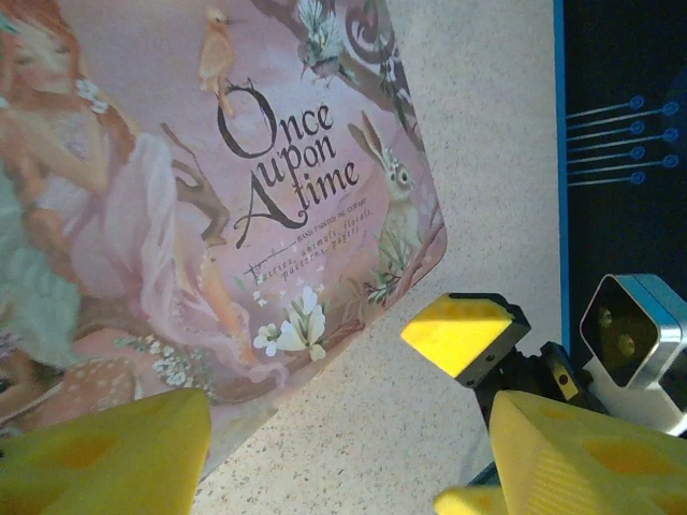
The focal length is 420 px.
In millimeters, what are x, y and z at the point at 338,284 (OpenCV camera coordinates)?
(-2, 13, 194)

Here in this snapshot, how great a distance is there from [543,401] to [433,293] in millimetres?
319

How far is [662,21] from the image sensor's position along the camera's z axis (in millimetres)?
587

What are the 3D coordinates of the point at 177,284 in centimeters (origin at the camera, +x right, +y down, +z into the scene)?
(-5.6, 0.9, 14.1)

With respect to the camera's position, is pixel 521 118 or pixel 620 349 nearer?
pixel 620 349

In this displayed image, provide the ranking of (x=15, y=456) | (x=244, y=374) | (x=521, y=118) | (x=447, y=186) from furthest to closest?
(x=521, y=118) → (x=447, y=186) → (x=244, y=374) → (x=15, y=456)

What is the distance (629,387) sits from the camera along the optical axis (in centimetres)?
18.6

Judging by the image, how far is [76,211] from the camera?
0.119 meters

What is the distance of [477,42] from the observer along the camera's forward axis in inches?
17.88

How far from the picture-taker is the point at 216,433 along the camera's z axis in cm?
15.0

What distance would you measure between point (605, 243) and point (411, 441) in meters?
0.486

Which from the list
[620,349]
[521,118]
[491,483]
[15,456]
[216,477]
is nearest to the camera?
[15,456]

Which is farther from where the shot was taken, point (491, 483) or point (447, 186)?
point (491, 483)

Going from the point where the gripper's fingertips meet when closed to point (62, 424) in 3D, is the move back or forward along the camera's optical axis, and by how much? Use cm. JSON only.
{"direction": "back", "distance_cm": 2.1}

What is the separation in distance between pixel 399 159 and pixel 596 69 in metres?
0.611

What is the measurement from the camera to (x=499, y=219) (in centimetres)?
49.6

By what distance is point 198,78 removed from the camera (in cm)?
14.4

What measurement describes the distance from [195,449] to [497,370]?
225mm

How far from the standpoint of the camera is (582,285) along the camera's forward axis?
68.0 centimetres

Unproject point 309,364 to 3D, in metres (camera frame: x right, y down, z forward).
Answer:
(-0.015, 0.046, 0.181)

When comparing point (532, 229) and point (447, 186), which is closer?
point (447, 186)

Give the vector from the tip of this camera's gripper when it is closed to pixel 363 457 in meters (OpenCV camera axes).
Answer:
(0.015, 0.126, 0.239)

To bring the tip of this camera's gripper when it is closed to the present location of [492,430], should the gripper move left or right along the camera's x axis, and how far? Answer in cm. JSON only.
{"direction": "right", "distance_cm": 3.2}

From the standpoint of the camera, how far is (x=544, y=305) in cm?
59.9

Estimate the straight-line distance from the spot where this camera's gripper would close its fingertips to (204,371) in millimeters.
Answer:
75

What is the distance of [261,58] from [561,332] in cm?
67.5

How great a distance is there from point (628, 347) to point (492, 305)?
7.6 centimetres
